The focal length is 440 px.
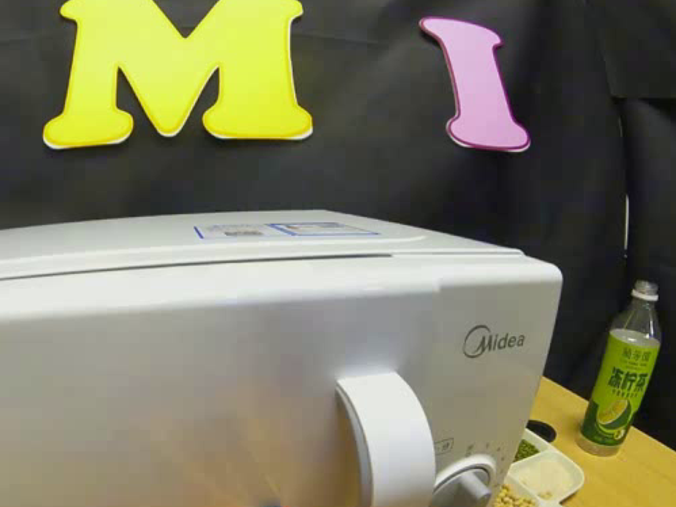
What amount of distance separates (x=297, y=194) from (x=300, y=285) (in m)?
0.452

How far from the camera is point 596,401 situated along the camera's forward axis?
0.361m

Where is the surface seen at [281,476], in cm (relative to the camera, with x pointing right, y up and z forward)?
(-1.6, -7.8, 11.7)

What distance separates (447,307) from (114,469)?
4.52 inches

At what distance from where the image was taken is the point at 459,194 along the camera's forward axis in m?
0.642

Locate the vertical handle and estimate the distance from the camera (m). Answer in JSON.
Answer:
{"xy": [389, 471], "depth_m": 0.103}

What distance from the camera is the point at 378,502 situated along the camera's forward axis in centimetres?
10.0

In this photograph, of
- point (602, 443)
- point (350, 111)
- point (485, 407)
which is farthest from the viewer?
point (350, 111)

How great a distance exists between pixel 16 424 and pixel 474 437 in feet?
0.524

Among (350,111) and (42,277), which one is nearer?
(42,277)

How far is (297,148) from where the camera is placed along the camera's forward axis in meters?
0.551

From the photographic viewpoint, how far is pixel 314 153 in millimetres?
560

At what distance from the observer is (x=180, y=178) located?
490mm

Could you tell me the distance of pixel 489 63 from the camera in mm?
658

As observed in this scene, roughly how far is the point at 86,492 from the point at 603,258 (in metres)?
0.906

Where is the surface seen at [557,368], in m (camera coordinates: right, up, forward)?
(0.434, -0.228, 0.739)

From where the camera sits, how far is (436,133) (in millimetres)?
629

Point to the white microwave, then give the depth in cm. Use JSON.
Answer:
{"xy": [64, 403], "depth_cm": 8.9}

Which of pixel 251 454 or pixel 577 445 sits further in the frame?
pixel 577 445
